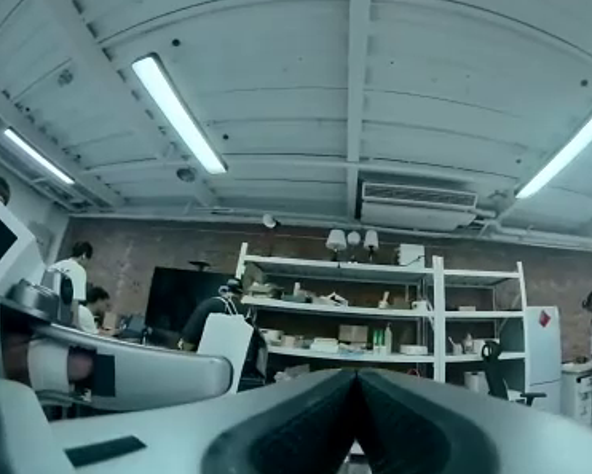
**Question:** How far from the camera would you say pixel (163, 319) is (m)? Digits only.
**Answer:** 2.69

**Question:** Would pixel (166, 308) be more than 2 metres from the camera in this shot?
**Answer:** yes

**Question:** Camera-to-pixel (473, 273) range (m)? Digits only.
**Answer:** 1.93

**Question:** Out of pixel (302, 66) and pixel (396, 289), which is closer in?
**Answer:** pixel (302, 66)

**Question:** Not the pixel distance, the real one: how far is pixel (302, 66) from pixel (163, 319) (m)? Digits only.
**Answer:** 2.90

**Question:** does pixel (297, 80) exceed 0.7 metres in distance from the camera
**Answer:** yes

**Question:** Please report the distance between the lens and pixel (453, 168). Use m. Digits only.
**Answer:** 2.07

